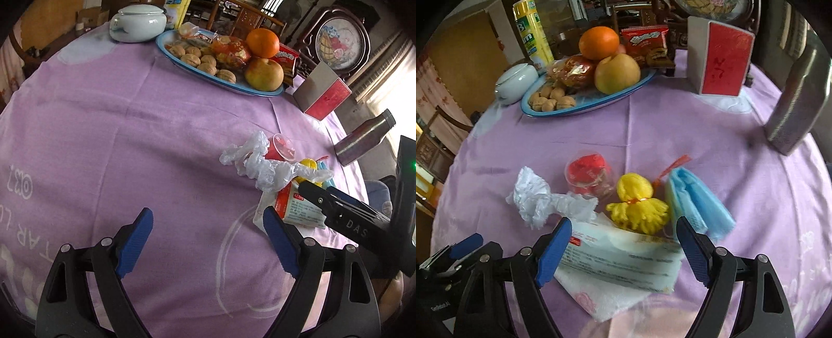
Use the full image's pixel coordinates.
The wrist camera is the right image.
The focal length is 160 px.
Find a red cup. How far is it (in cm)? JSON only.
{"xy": [590, 174], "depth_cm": 14.7}
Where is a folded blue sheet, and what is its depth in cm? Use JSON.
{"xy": [697, 200], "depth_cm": 12.1}
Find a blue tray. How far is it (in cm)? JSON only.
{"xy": [582, 110], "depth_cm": 23.1}
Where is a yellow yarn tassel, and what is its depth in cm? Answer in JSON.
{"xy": [637, 205], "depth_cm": 12.5}
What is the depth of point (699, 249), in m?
0.074
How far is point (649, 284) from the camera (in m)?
0.099
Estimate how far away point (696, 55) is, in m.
0.194
